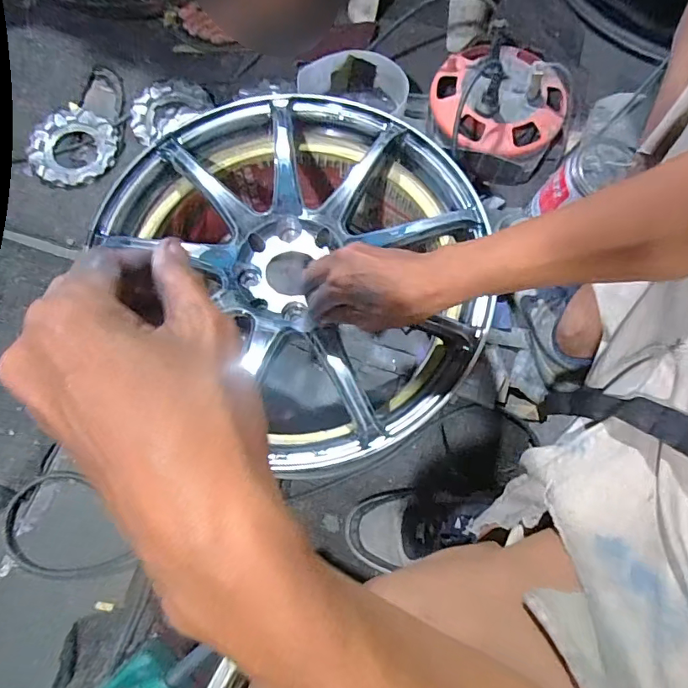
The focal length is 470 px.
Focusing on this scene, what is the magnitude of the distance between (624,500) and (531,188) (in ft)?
1.90

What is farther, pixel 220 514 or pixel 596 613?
pixel 596 613

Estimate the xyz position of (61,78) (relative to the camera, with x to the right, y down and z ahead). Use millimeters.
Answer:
(-487, -458, 818)

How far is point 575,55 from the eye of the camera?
851 millimetres

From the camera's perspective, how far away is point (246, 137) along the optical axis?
0.58 m

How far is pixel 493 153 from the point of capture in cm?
69.3

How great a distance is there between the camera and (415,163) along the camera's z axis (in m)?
0.56

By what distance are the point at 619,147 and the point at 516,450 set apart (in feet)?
1.44

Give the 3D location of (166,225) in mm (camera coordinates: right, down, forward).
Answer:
(-219, -146, 584)

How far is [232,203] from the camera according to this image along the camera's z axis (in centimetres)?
52.5

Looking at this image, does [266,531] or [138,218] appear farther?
[138,218]

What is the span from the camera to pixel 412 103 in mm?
786

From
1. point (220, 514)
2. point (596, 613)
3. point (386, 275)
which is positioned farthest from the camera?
point (386, 275)

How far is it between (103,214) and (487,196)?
0.56 meters

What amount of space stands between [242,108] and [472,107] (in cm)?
34.0

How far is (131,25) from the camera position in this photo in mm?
829

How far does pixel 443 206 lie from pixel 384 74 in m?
0.33

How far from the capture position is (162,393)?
0.15 metres

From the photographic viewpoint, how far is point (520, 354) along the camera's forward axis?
0.69 m

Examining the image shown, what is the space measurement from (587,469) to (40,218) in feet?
2.65

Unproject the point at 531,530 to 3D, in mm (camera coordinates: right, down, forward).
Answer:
(148, 147, 374)

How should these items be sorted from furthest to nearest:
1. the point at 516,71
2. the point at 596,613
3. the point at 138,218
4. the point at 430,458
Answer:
the point at 516,71 > the point at 430,458 > the point at 138,218 > the point at 596,613
